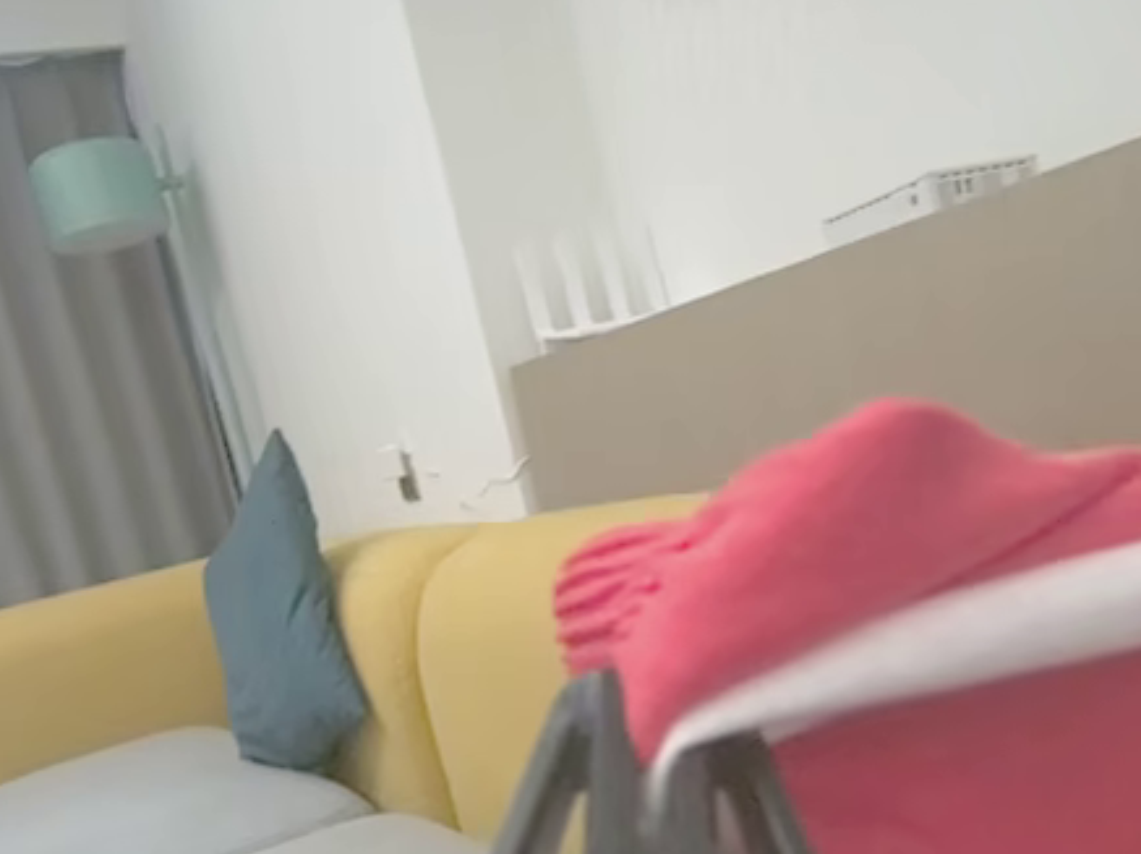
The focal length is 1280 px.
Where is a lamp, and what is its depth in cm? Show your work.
Pixel: (105, 194)
Edge pixels: (37, 207), (162, 182)
Apparent span = √((162 − 37)² + (207 − 182)²) = 127 px
True span ≈ 29.4 cm
Depth = focal length × true span ÷ apparent span = 1280 × 29.4 ÷ 127 = 296.3 cm
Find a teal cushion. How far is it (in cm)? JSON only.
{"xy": [278, 609], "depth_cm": 189.4}
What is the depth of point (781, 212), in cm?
172.9
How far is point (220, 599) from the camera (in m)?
2.098
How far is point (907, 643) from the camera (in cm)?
11.0
